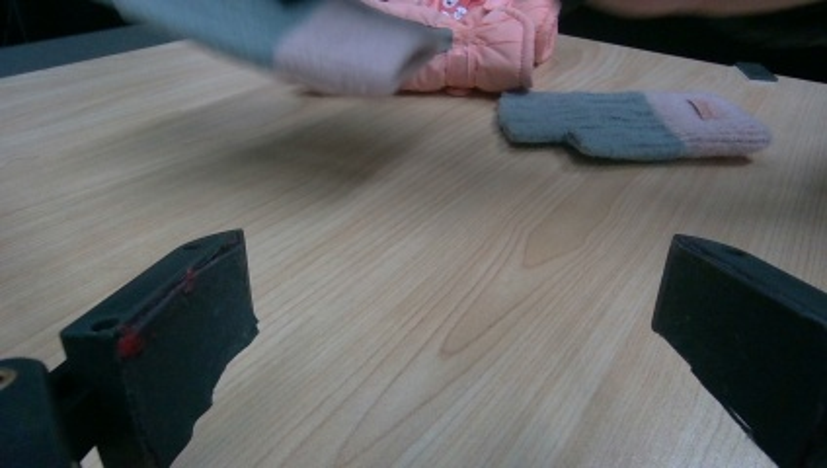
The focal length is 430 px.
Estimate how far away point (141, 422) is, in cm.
6.1
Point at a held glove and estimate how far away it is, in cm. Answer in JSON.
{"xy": [320, 38], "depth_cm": 18.9}
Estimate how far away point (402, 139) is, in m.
0.279
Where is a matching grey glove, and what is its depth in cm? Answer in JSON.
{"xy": [629, 123], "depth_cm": 27.5}
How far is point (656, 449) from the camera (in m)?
0.124
